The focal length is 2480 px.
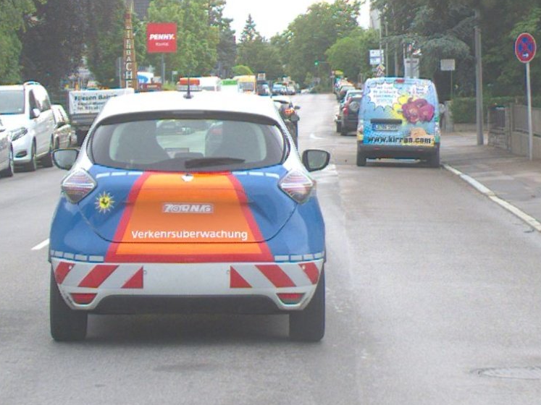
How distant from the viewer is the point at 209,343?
49.2 ft

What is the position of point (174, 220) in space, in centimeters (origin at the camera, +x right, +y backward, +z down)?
(-56, -1445, 11)

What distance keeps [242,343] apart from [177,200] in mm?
1110

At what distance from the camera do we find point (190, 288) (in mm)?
14364

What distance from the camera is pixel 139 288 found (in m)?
14.4

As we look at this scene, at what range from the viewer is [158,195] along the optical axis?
14389mm

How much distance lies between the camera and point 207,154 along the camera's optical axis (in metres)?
14.4

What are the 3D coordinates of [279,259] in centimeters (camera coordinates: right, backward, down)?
(5, -1435, 33)

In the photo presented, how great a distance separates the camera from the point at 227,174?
1444 cm

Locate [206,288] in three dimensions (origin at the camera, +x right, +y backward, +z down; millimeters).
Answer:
(-368, -14364, 495)

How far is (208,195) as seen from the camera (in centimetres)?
1438

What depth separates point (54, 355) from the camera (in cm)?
1443

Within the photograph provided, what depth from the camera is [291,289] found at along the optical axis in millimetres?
14404

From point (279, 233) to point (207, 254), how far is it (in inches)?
17.1
